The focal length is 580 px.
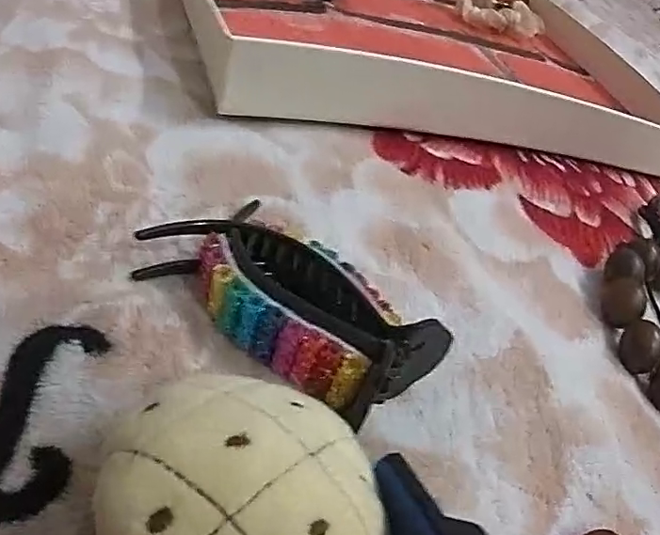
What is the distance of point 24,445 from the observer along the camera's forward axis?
11.5 centimetres

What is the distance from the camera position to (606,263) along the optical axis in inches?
9.01

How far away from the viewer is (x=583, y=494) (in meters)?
0.154

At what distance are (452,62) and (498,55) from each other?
0.066 metres

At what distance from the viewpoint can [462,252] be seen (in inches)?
8.36

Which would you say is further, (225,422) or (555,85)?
(555,85)

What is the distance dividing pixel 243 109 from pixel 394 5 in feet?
0.736

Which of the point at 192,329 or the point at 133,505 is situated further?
the point at 192,329

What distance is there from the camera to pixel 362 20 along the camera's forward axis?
0.349 m

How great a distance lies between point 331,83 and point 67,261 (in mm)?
131

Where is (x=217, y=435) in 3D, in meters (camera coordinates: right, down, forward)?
(-0.018, 0.028, 0.092)

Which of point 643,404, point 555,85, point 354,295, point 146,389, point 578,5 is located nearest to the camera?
point 146,389

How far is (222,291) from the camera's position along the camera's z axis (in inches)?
5.97

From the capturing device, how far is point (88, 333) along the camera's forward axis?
0.142m

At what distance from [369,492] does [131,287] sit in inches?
3.72

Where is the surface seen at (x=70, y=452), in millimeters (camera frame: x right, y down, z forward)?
(-58, 42, 118)

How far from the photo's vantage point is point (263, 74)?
0.219m

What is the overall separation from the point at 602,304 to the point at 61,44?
0.262m

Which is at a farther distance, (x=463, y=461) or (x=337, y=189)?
(x=337, y=189)

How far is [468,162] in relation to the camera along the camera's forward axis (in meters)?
0.262

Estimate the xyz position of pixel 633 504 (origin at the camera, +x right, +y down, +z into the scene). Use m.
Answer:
(0.101, 0.069, 0.156)

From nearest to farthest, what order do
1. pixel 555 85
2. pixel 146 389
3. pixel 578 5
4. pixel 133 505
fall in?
1. pixel 133 505
2. pixel 146 389
3. pixel 555 85
4. pixel 578 5

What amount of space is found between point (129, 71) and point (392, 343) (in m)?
0.173
